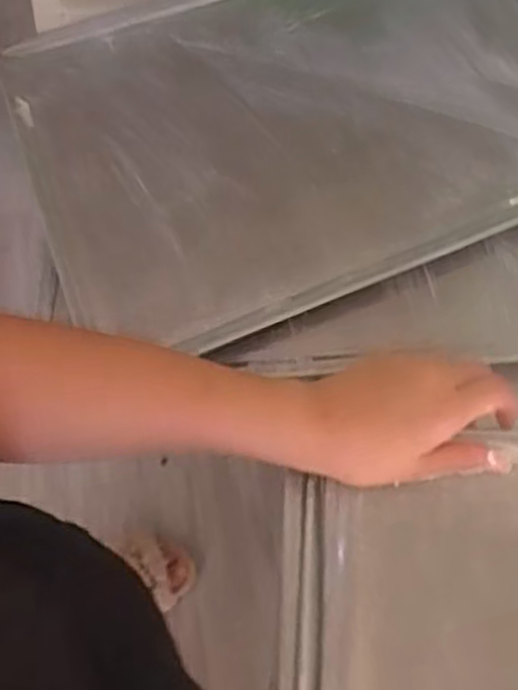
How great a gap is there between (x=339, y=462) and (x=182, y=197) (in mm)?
239

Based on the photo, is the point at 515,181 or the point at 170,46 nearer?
the point at 515,181

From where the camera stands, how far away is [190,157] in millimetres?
556

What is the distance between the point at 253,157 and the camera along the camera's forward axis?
0.560 metres

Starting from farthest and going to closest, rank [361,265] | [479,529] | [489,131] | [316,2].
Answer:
[316,2] → [489,131] → [361,265] → [479,529]

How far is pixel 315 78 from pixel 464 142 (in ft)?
0.469

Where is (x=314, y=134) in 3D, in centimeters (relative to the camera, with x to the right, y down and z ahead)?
(4.4, -17.4, 56.9)

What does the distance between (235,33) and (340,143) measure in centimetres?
14.5

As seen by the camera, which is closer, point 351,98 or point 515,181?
point 515,181

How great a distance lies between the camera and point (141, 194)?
54.2cm

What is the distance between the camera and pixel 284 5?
0.613 m

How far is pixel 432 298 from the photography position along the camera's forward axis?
0.515 metres

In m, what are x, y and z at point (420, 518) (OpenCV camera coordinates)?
(0.093, 0.096, 0.430)

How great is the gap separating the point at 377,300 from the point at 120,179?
0.217m

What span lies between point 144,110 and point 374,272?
24.0 cm

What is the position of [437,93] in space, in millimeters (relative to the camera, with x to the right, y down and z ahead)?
(150, -212, 570)

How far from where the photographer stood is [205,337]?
0.492m

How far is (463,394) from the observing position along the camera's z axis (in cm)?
42.4

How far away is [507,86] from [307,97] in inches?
6.82

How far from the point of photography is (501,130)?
1.819ft

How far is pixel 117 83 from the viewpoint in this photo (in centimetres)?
58.9

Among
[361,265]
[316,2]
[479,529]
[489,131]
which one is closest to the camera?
[479,529]

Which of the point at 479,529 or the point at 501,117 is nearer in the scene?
the point at 479,529
